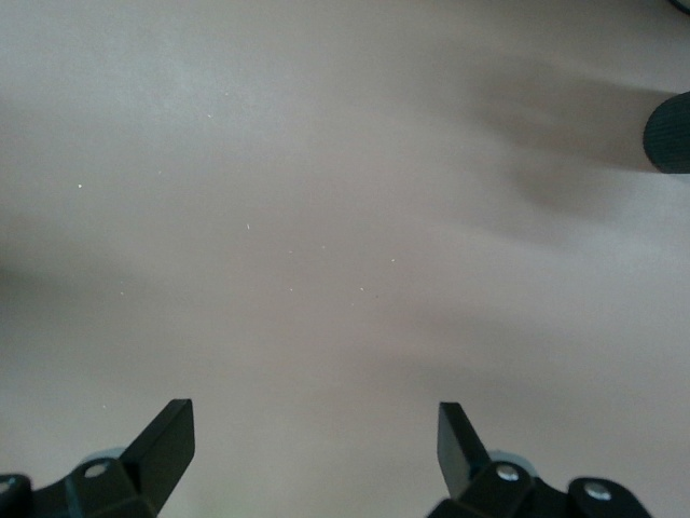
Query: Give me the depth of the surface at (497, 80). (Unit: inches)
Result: 19.9 in.
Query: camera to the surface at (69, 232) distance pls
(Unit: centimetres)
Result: 54.3 cm.
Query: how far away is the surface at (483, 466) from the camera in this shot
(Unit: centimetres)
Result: 11.3 cm.
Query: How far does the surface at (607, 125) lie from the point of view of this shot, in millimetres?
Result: 514 mm.
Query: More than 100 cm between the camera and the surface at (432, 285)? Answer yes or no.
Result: No.
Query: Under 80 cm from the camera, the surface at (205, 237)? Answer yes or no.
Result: Yes.
